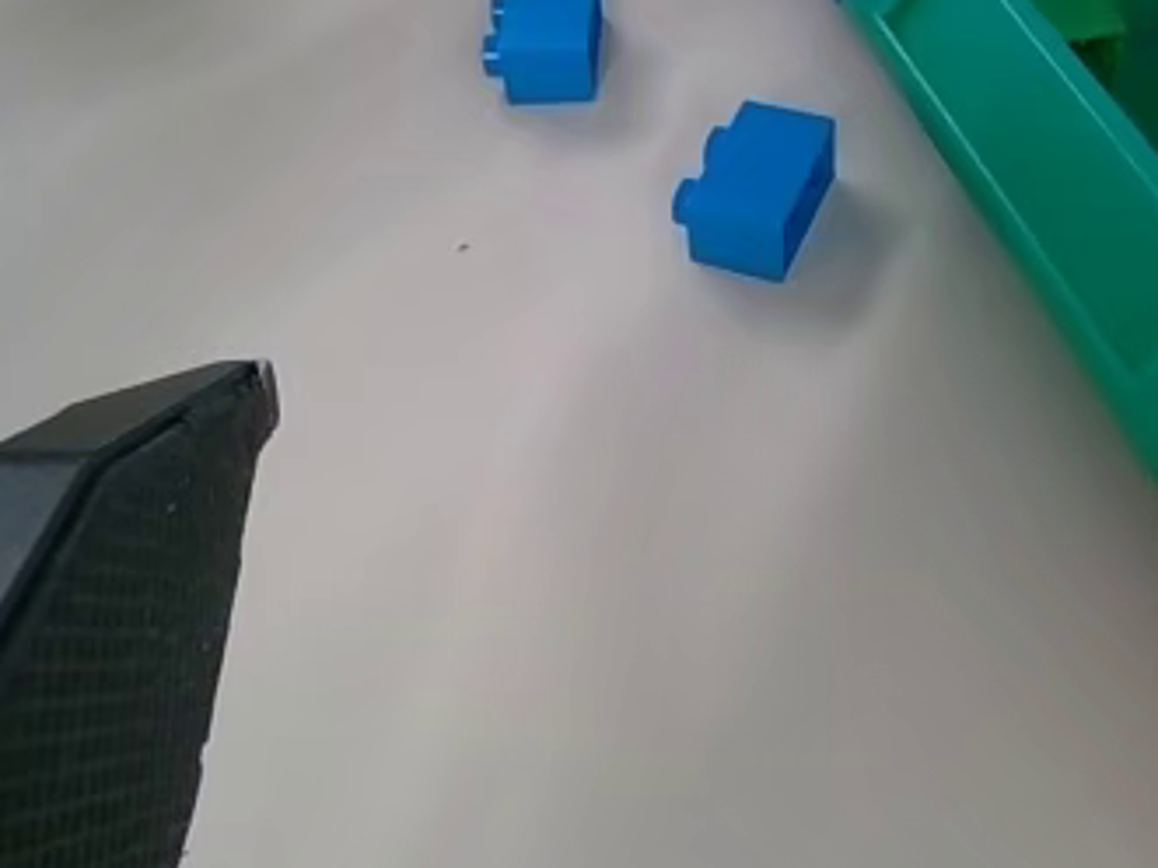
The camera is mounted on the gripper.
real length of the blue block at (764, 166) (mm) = 33
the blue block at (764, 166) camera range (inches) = 10.0
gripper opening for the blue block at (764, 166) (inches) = 0.9
